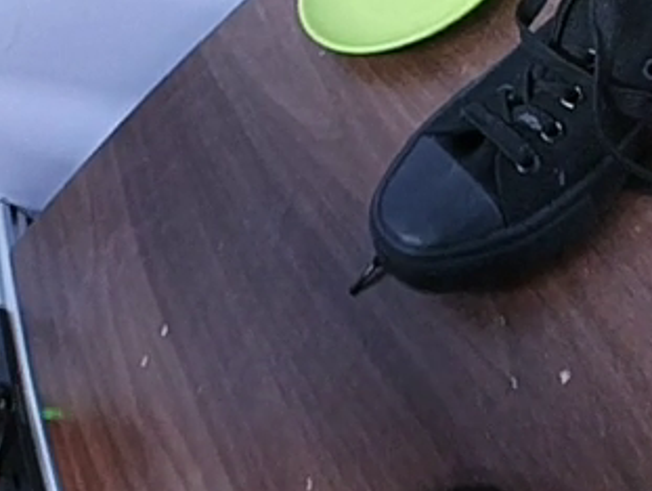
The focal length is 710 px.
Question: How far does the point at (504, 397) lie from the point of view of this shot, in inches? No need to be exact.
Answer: 11 in.

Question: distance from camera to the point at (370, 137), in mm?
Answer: 376 mm.

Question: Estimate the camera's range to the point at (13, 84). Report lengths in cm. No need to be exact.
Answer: 53 cm.

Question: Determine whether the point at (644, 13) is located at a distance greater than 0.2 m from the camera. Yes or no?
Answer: Yes.

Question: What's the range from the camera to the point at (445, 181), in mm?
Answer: 278 mm.

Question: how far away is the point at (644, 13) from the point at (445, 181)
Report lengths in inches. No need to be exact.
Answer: 4 in.

